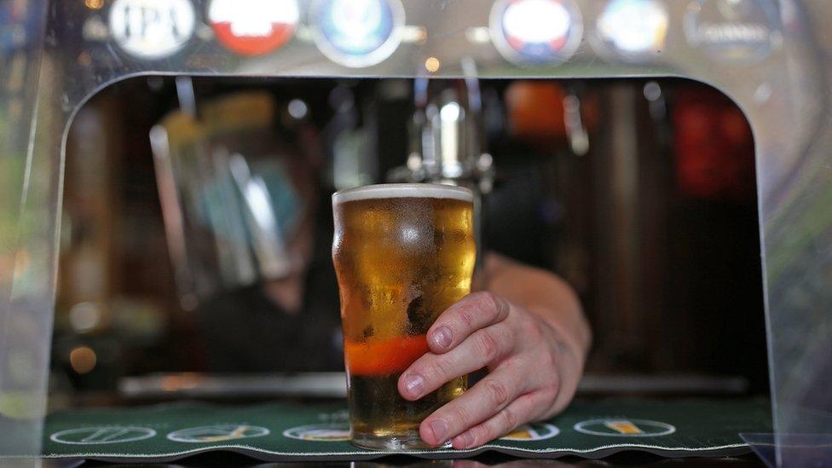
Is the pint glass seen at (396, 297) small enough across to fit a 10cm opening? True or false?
True.
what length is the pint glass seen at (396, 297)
15cm.
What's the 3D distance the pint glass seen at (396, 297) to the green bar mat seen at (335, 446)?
10cm.
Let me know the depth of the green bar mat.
65cm.
